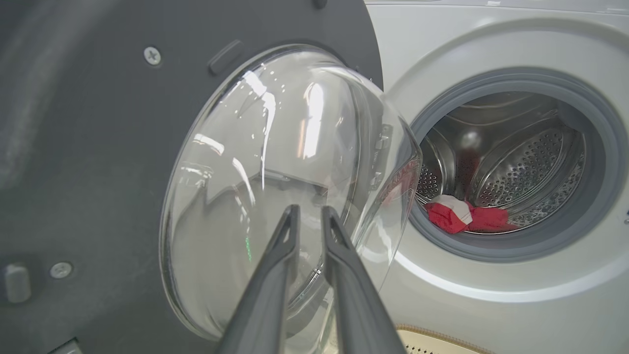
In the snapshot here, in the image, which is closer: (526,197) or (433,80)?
(433,80)

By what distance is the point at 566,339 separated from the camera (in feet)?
1.30

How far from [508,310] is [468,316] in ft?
0.23

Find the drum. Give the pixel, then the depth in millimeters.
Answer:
(521, 167), 611 millimeters

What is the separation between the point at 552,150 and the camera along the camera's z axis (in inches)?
22.41

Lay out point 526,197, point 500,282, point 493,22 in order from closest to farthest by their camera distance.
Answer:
1. point 493,22
2. point 500,282
3. point 526,197

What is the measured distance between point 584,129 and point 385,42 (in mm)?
324

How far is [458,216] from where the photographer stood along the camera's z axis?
482 millimetres

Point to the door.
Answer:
(98, 147)

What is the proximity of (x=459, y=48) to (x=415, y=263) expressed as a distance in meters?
0.39

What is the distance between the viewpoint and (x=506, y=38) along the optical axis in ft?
1.06

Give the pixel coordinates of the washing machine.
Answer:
(491, 305)

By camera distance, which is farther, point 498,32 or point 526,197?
point 526,197

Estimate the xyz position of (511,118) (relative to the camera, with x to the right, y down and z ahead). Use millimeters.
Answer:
(470, -128, 566)

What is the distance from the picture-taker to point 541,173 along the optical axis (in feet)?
1.96

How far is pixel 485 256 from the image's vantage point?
1.403 ft

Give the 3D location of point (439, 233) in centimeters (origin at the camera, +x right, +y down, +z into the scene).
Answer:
(23.4, 11.7, 45.4)

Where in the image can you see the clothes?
[464,216]

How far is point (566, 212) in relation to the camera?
0.38 m

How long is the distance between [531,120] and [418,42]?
1.353ft

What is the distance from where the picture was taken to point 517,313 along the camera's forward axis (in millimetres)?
418
